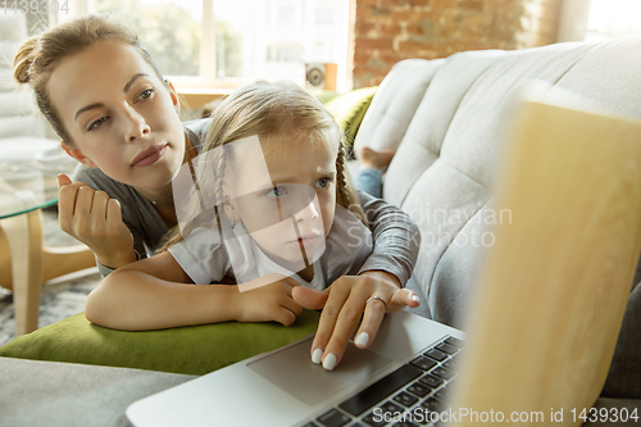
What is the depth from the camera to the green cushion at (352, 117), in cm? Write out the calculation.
Opposite edges: (374, 86), (349, 159)
Actual size across the line of sight ≈ 22.7 cm
Size in pixels = √((374 − 349)² + (159 − 86)²) = 77 px
Focal length ≈ 420 px
Depth = focal length × actual size / size in pixels = 420 × 22.7 / 77 = 123.8 cm
